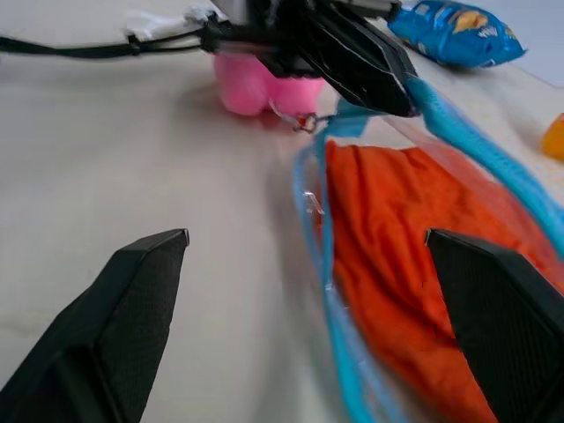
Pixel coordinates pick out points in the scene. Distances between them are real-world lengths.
The vector from the point at 275,334 to the point at 332,405 has a length of 4 cm.
The vector from the point at 363,163 to the point at 444,218 has a length of 6 cm.
The vector from the point at 239,34 to the point at 374,261 has a length of 13 cm.
The photo places the point at 374,261 at a depth of 19 cm.
The distance from the camera to the point at 332,405 is 15 cm.
The photo places the point at 239,34 at a depth of 16 cm.
The depth of the point at 275,334 is 17 cm.
The estimated depth of the point at 444,218 from the camera is 22 cm.
